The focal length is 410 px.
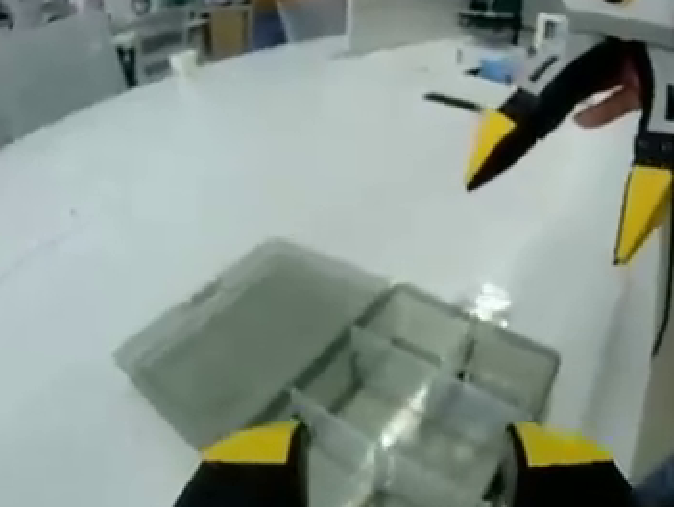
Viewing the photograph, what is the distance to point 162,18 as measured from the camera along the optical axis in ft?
8.065

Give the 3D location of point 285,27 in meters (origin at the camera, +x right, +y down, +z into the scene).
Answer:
(-0.222, -0.843, 1.367)

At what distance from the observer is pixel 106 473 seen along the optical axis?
0.201 m

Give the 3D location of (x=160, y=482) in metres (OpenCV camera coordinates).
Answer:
(-0.111, 0.135, 0.200)

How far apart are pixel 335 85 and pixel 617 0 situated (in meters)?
0.737

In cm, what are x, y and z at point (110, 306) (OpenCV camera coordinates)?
(-20.1, 4.5, 31.8)

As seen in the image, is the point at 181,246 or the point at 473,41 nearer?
the point at 181,246

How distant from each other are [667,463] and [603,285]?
0.208 m

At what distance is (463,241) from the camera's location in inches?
14.71

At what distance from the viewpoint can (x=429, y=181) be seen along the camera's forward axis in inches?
18.43

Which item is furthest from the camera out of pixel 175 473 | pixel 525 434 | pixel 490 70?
pixel 490 70

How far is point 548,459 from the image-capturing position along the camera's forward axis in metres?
0.078

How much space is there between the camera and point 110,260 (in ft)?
1.209

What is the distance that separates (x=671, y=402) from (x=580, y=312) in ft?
3.815

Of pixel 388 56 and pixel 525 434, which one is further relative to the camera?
pixel 388 56

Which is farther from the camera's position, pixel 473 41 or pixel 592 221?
pixel 473 41

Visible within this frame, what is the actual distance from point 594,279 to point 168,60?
313.5 cm

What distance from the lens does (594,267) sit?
0.335 meters

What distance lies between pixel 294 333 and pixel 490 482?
161 millimetres

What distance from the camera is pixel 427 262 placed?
1.153 feet

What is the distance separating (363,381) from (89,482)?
0.200 meters

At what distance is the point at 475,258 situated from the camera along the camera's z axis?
0.353m

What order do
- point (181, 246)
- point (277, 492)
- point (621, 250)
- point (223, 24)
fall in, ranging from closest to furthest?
point (277, 492)
point (621, 250)
point (181, 246)
point (223, 24)
